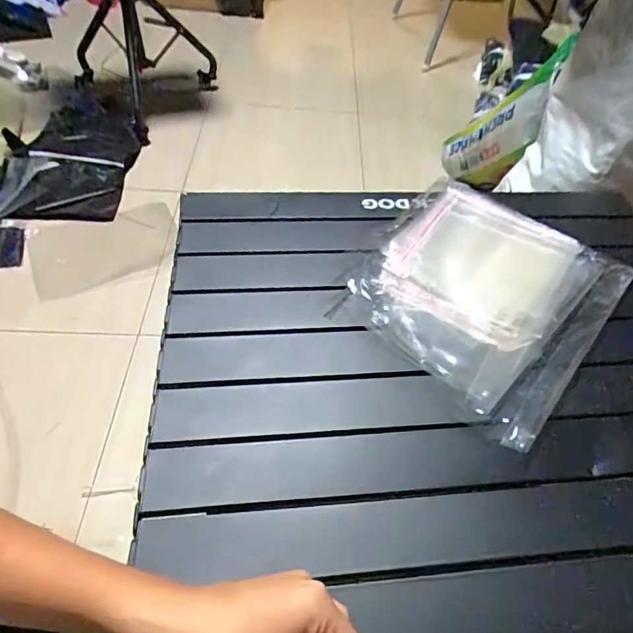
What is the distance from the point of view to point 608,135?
0.682 metres

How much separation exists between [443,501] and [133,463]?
0.754 meters

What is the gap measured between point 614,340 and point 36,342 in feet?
3.517

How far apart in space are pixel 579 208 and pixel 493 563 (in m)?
0.479

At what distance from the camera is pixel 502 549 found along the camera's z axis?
34.0cm

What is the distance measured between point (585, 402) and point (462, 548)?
192mm

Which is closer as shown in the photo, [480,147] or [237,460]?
[237,460]

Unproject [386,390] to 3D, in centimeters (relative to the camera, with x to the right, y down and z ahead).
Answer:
(6.6, 7.0, 43.5)

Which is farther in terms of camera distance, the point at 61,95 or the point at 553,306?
the point at 61,95

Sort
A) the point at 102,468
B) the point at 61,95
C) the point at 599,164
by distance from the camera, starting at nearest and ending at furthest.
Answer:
1. the point at 599,164
2. the point at 102,468
3. the point at 61,95

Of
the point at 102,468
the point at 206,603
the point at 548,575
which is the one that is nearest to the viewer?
the point at 206,603

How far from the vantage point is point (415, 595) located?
31.8cm

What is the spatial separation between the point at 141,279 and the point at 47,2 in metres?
1.431

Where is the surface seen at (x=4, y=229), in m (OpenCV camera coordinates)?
(-0.725, -0.196, 1.192)

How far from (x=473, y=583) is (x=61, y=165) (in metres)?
1.418

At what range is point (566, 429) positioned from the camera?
0.407m

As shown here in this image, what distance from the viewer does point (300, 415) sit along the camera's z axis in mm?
410

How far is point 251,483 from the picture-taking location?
37.2 centimetres

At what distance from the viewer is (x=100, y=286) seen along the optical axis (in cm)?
113.8

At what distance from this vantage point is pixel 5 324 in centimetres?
106.1

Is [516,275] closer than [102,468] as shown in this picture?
Yes

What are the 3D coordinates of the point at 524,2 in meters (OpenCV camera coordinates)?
(0.970, -1.441, 2.275)

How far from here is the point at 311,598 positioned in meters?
0.254
